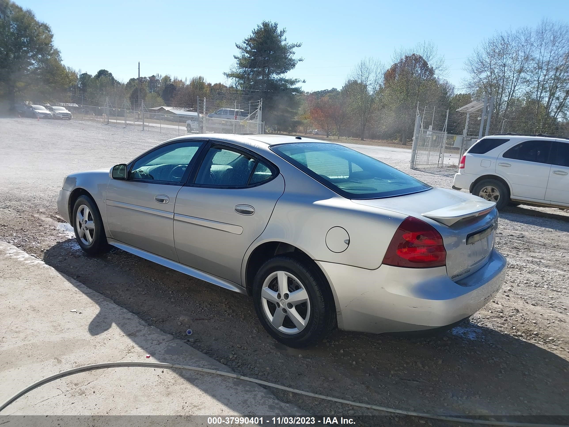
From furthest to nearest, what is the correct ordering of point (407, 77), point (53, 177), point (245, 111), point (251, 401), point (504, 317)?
point (407, 77) > point (245, 111) > point (53, 177) > point (504, 317) > point (251, 401)

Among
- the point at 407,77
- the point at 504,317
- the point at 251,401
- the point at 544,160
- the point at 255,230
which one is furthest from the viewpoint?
the point at 407,77

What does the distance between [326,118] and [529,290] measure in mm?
61129

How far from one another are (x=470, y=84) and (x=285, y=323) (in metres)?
30.9

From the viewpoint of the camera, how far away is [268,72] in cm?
4388

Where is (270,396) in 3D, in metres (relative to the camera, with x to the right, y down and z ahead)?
(-0.08, 1.12, 2.60)

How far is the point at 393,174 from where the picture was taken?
385 cm

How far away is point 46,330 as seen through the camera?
3266 millimetres

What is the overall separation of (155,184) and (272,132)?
42.4 m

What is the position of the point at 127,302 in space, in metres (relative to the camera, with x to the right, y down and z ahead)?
(-1.44, 0.81, 3.89)

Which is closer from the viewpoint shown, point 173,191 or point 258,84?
point 173,191

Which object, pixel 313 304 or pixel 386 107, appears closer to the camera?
pixel 313 304

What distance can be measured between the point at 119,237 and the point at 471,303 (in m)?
3.50

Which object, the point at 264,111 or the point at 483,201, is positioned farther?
the point at 264,111

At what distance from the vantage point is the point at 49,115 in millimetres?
41188

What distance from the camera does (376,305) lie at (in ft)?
9.02

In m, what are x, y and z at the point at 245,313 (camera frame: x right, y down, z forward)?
(-0.34, 0.90, 3.79)

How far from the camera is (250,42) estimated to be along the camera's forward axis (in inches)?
1721

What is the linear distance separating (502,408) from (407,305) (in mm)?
837

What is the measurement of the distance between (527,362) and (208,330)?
243 centimetres

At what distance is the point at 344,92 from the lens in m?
60.0

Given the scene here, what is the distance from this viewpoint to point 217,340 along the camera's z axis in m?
3.28

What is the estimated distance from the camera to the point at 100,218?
4770 mm
